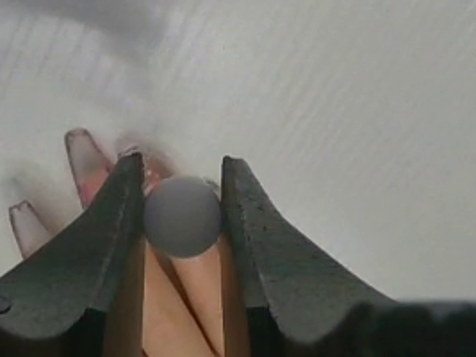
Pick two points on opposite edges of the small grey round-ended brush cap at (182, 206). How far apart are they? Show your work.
Actual span ≈ 1.4 cm
Endpoints: (182, 177), (182, 257)
Span in pixels = 257 − 177 = 80 px
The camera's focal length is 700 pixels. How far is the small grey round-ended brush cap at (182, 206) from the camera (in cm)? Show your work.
Depth = focal length × actual span ÷ span in pixels = 700 × 1.4 ÷ 80 = 12.2 cm
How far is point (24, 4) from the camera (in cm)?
16.1
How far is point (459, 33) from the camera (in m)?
0.192
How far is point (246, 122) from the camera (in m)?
0.195
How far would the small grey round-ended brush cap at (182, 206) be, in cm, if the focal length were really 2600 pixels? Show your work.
Depth = focal length × actual span ÷ span in pixels = 2600 × 1.4 ÷ 80 = 45.5 cm
